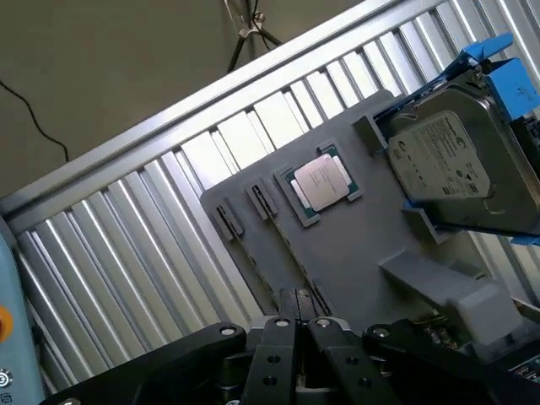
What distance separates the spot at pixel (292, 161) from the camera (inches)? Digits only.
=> 12.4
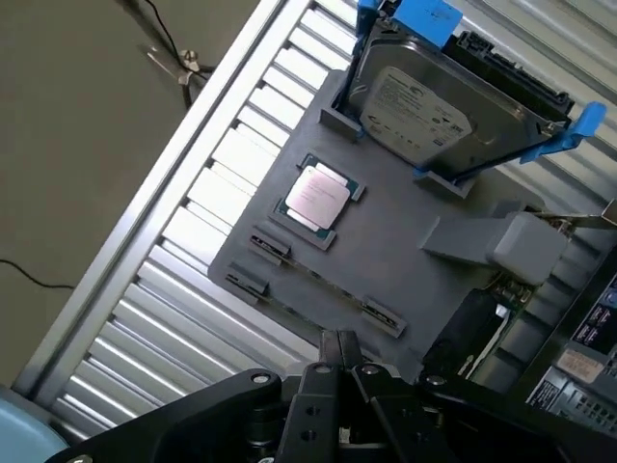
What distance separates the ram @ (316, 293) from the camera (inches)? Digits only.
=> 12.7
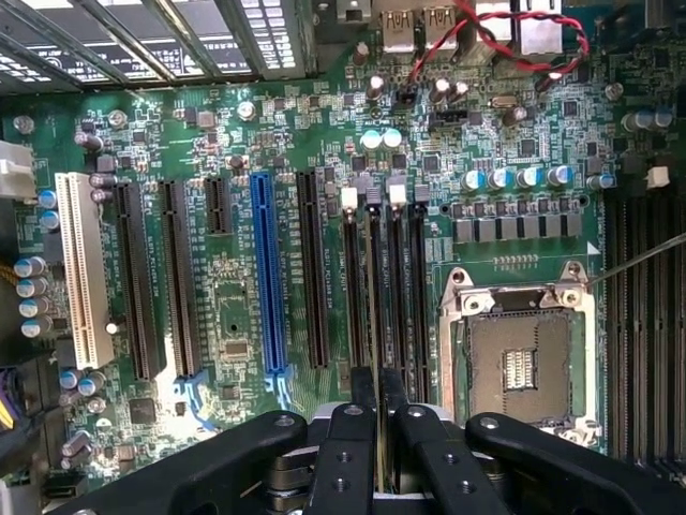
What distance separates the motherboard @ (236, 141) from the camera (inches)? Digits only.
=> 7.6
